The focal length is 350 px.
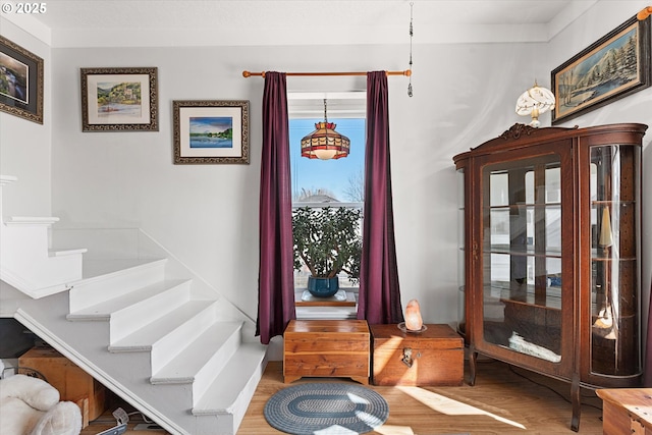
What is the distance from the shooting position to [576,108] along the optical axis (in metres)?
2.38

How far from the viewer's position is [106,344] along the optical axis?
1.82 m

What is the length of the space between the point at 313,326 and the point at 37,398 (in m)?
1.55

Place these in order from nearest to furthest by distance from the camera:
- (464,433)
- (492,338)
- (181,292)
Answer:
(464,433) → (492,338) → (181,292)

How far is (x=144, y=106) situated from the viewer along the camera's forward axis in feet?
9.21

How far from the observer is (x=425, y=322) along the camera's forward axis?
2.79 m

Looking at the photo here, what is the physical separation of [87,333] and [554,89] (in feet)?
11.4

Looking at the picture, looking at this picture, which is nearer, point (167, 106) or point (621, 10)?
point (621, 10)

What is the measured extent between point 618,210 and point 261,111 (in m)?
2.42

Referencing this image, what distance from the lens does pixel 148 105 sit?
9.20 feet

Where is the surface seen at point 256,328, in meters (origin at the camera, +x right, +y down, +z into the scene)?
(-0.55, 0.88, 2.75)

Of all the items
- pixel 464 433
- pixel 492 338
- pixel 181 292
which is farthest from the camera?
pixel 181 292

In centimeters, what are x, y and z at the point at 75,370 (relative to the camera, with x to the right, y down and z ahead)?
(-144, 88, 200)

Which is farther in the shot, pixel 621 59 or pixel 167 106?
pixel 167 106

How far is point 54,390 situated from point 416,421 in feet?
6.37

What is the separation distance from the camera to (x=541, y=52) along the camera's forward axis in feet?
9.00

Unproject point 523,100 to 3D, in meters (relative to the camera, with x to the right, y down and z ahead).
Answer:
(1.26, -0.75, 2.22)

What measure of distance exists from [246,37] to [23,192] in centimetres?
205

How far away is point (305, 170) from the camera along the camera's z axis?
3162mm

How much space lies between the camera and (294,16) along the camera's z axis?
8.60 feet

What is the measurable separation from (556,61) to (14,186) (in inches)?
162

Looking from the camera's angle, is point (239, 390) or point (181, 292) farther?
point (181, 292)

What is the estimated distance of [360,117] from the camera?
10.3ft
